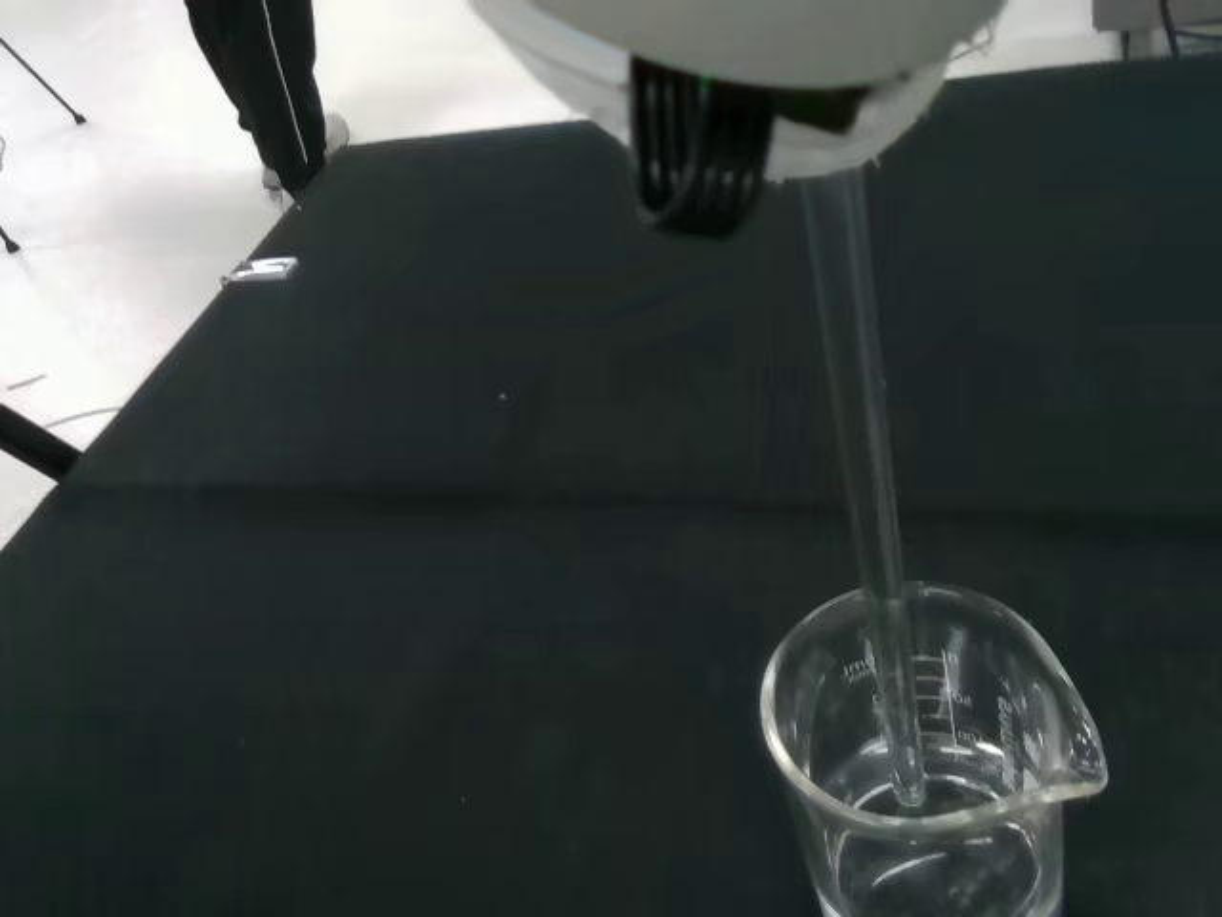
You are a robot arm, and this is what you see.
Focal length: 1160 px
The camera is 32.4 cm above the work surface.
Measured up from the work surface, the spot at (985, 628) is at 9.0 cm.
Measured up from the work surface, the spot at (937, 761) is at 3.5 cm.
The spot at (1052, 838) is 4.8 cm above the work surface.
